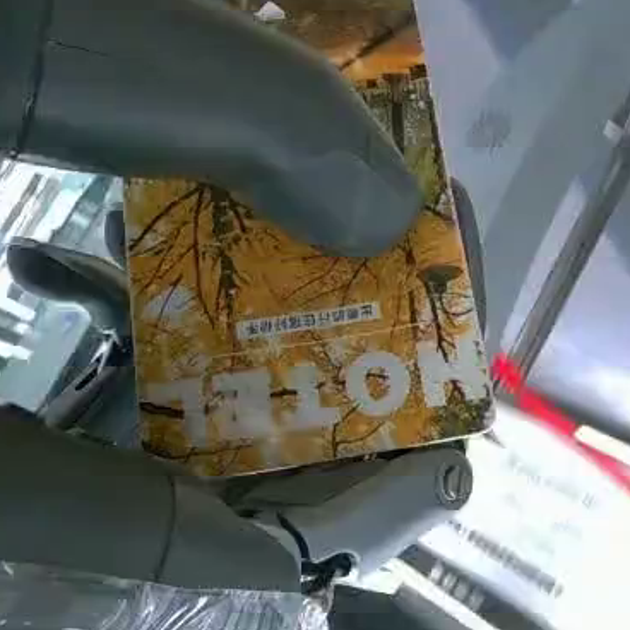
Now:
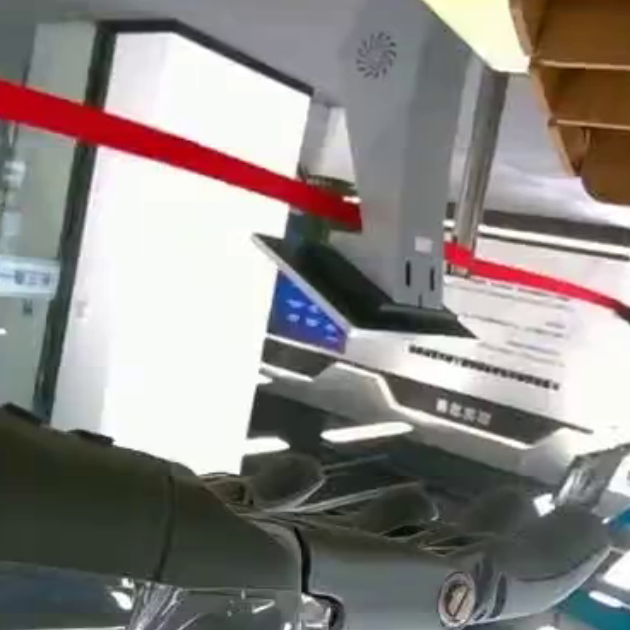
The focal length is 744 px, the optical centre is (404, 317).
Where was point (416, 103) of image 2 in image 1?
[511, 185]
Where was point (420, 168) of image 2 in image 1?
[496, 251]
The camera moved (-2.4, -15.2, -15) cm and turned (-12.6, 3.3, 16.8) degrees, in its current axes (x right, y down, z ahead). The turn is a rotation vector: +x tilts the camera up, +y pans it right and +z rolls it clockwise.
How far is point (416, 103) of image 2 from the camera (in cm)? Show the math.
In image 1: (511, 185)
Lens distortion: small
Without the rotation = (511, 185) rotated by (12.6, -3.3, -16.8) degrees = (404, -11)
Shift in y = -11 − 103 = -114 px
Pixels from centre = -11 − 317 = -328 px
Depth = (focal length × move down − pixels from centre × move ahead) ÷ shift = (744 × (-15.2) − (-328) × (-15)) ÷ (-114) = (-11308.8 − 4920) ÷ (-114) = -16228.8 ÷ (-114) = 142.4 cm
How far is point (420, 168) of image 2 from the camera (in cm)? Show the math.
In image 1: (496, 251)
Lens distortion: small
Without the rotation = (496, 251) rotated by (12.6, -3.3, -16.8) degrees = (408, 64)
Shift in y = 64 − 168 = -104 px
Pixels from centre = 64 − 317 = -253 px
Depth = (focal length × move down − pixels from centre × move ahead) ÷ shift = (744 × (-15.2) − (-253) × (-15)) ÷ (-104) = (-11308.8 − 3795) ÷ (-104) = -15103.8 ÷ (-104) = 145.2 cm
